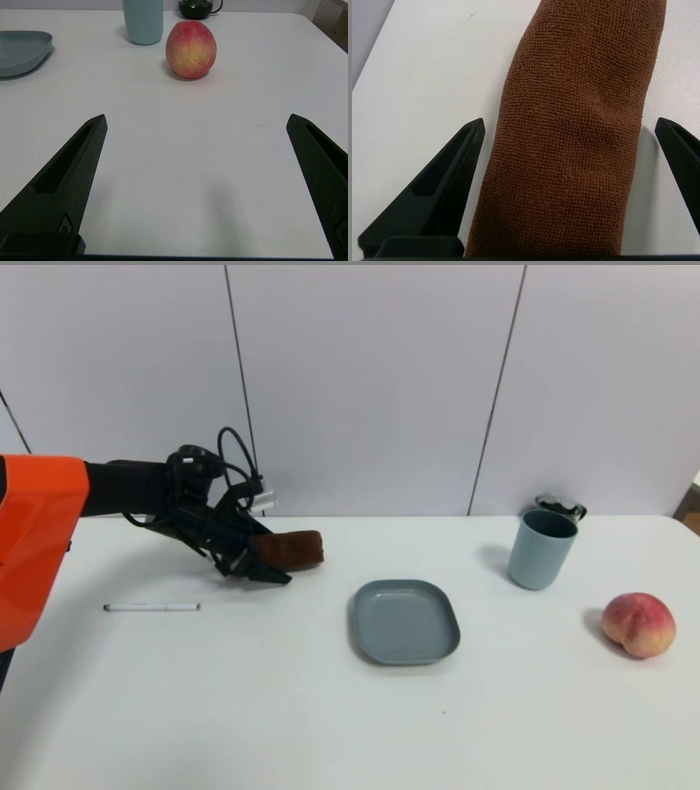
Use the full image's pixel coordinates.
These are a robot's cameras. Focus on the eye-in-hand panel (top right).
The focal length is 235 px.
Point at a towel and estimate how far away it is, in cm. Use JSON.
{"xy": [574, 108], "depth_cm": 9.5}
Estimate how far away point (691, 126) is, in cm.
14.2
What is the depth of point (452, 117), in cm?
15.6
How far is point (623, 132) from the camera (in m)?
0.100
